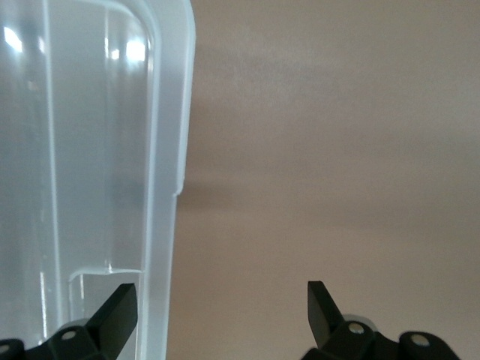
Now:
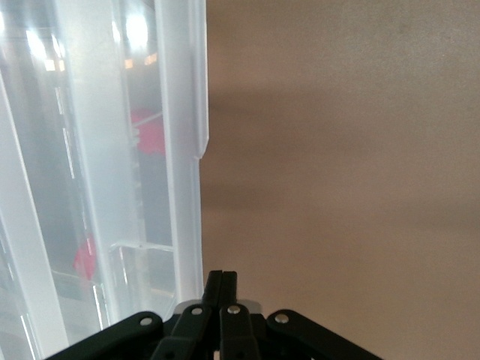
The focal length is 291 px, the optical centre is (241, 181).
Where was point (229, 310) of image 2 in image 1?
on the gripper
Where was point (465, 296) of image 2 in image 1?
[228, 285]
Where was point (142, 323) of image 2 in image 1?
on the gripper
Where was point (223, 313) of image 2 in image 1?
on the gripper
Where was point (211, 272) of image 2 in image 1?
on the gripper
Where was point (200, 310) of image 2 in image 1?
on the gripper
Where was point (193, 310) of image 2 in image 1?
on the gripper
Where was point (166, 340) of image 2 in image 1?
on the gripper
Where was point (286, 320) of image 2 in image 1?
on the gripper
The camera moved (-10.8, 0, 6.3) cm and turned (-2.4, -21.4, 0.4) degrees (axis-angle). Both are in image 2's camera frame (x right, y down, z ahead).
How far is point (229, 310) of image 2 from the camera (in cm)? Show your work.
In image 1: it moves with the camera, so can't triangulate
Depth by eye ≈ 11.6 cm
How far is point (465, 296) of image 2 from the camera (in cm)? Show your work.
In image 1: (228, 285)
Lens distortion: small
Corrected for the turn = (228, 285) rotated by (2.4, 21.4, -0.4) degrees = (340, 276)
Disparity in x = 340 − 465 = -125 px
Pixels from centre = 340 − 241 = 99 px
Depth = (focal length × move right − pixels from centre × move ahead) ÷ disparity = (291 × (-10.8) − 99 × 6.3) ÷ (-125) = (-3142.8 − 623.7) ÷ (-125) = -3766.5 ÷ (-125) = 30.1 cm
